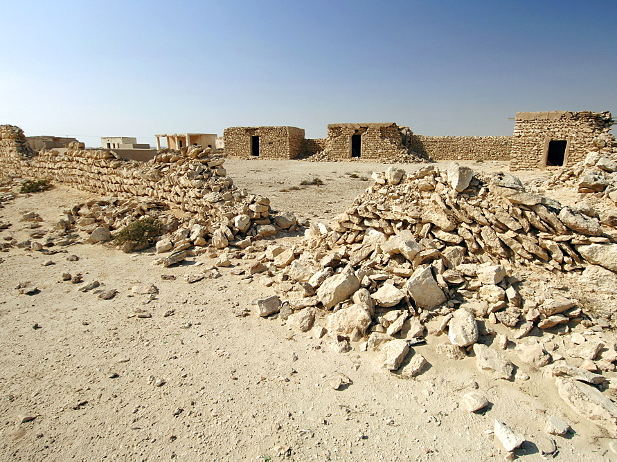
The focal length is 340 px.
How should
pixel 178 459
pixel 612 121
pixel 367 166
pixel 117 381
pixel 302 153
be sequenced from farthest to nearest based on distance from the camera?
1. pixel 302 153
2. pixel 367 166
3. pixel 612 121
4. pixel 117 381
5. pixel 178 459

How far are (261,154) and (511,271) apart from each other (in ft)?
71.1

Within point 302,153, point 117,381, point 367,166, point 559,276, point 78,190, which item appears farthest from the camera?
point 302,153

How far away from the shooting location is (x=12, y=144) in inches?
518

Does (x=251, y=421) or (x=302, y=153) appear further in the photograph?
(x=302, y=153)

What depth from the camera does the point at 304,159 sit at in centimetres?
2342

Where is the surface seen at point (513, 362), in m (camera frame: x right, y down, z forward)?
(1.70, 1.09, 2.82)

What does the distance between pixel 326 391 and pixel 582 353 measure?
2.10 meters

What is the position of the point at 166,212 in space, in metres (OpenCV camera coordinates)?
(-2.97, -0.38, 7.27)

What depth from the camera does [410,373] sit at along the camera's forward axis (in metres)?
2.78

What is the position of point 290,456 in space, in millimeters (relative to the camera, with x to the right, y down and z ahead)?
(-112, 1421, 2167)

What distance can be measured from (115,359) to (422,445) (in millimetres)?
2637

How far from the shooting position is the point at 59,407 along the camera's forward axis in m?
2.58

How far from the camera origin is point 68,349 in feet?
10.7

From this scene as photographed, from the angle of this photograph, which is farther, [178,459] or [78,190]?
[78,190]

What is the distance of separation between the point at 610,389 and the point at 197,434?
2.97m

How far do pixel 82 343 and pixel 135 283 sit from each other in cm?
142

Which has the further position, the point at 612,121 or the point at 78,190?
the point at 612,121

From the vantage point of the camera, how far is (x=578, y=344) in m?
2.87

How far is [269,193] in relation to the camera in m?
10.8

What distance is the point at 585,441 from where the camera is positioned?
2148 millimetres

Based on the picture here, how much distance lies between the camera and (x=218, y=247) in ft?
19.0

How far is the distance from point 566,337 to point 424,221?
182 centimetres
